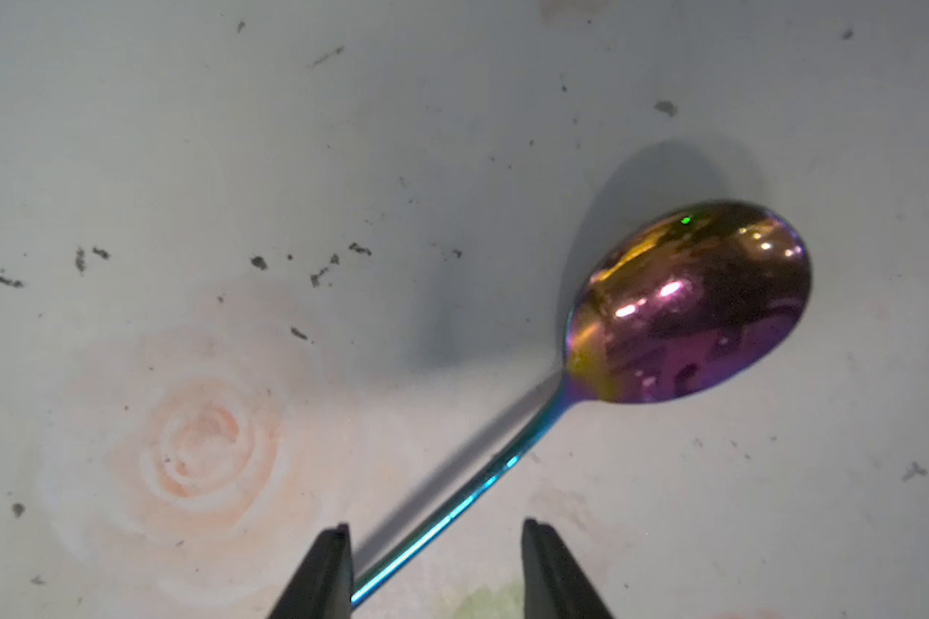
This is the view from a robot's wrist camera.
Give the straight-line distance between the iridescent spoon near x=692, y=304 and the tool tip.
Approx. 7 cm.
